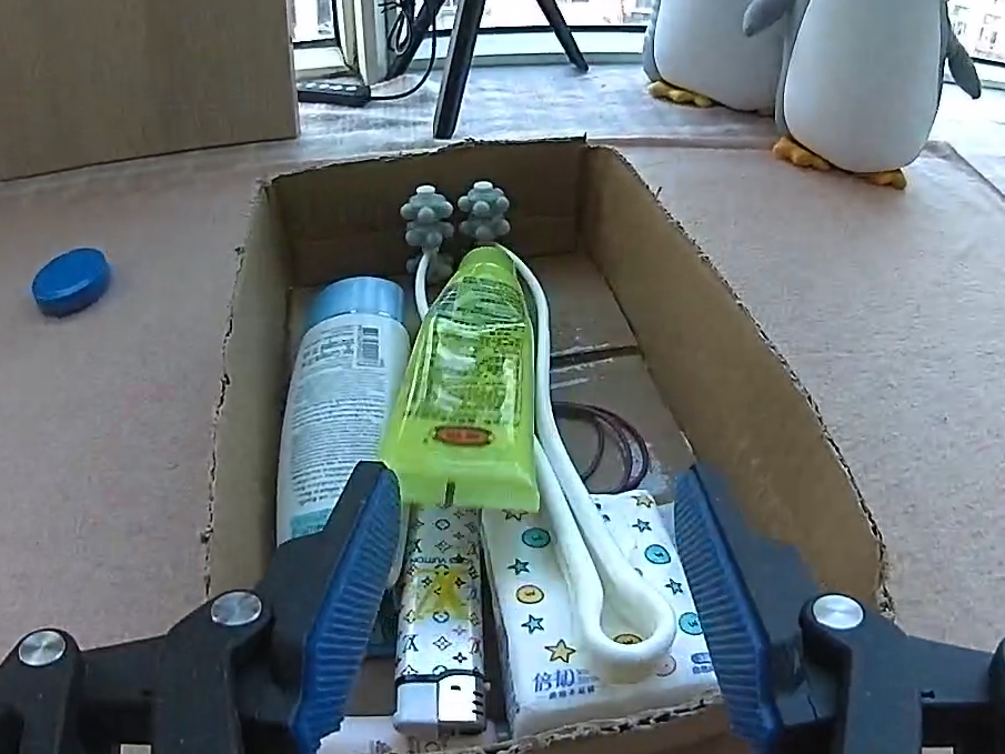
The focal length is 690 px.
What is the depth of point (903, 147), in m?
0.421
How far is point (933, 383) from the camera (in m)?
0.288
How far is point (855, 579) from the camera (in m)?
0.160
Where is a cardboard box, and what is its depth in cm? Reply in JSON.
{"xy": [663, 335], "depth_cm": 27.7}
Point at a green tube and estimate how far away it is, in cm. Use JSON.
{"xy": [460, 431], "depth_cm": 19.1}
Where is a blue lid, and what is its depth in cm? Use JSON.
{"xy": [77, 275], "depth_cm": 32.0}
